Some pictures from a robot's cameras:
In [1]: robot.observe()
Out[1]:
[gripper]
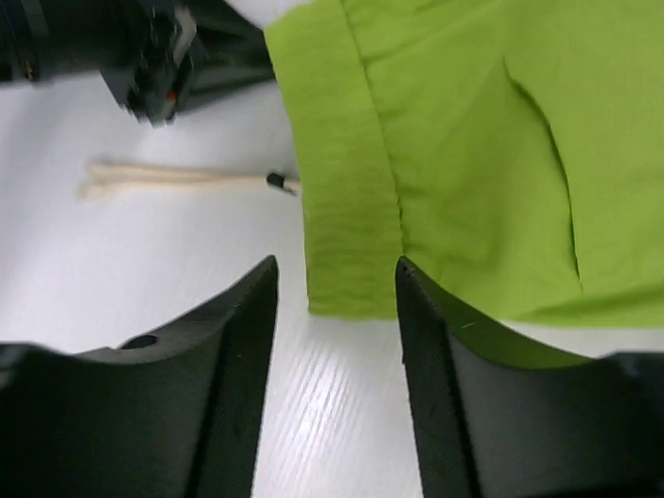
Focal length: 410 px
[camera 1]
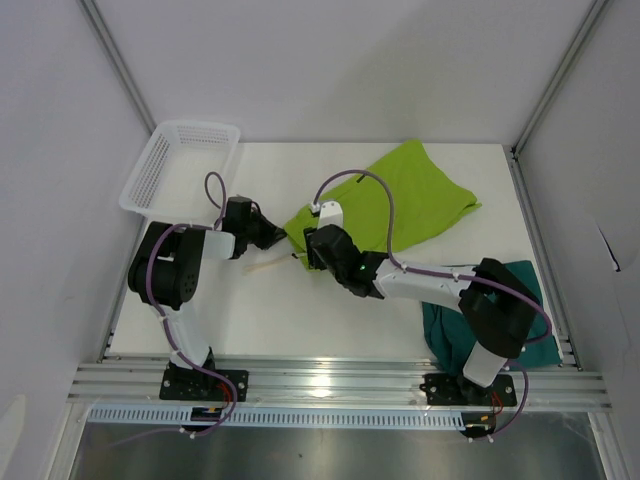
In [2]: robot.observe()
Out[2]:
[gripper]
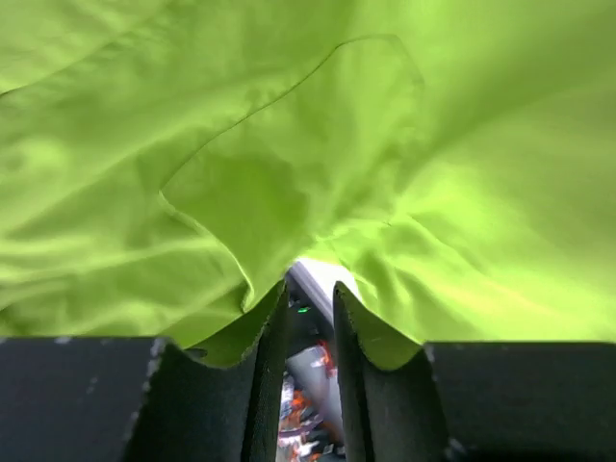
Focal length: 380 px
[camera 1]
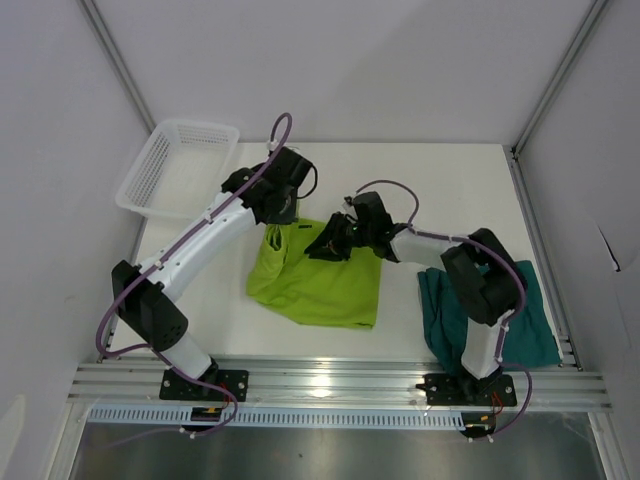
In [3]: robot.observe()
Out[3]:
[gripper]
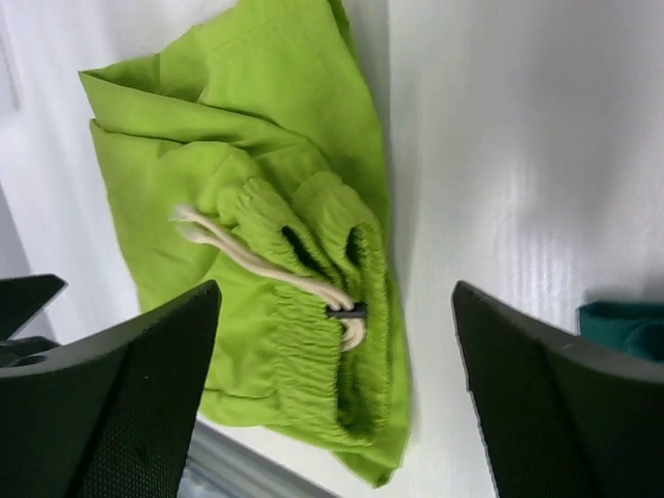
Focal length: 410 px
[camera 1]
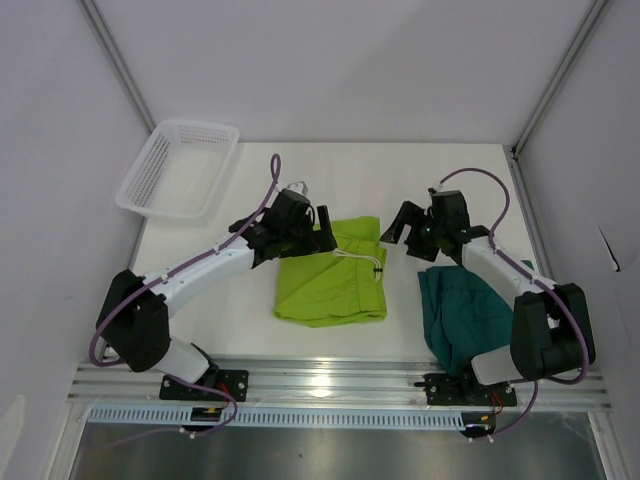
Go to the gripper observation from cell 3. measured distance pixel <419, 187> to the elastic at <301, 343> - 0.119m.
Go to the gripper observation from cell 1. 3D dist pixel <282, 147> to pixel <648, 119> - 0.217m.
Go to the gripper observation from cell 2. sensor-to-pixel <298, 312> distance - 0.472m.
